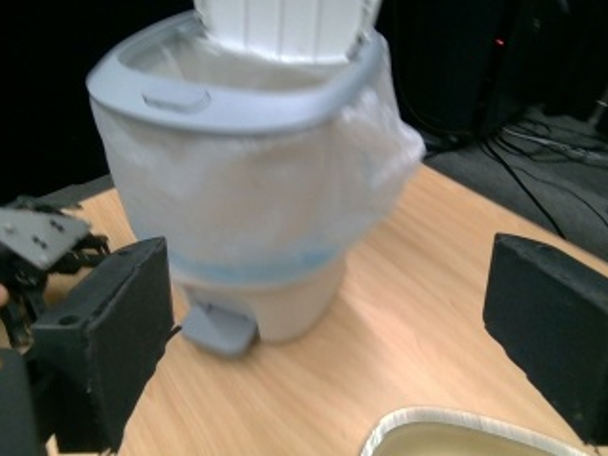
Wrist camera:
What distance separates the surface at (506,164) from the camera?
about 69.5 inches
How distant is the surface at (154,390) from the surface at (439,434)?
about 9.9 inches
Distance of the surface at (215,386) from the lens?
about 14.4 inches
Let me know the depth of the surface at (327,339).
about 15.9 inches
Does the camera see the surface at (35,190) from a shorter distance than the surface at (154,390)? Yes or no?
no
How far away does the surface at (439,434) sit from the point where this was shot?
about 9.0 inches
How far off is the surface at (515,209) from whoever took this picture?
about 61.7 inches
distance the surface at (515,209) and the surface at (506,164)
about 11.4 inches
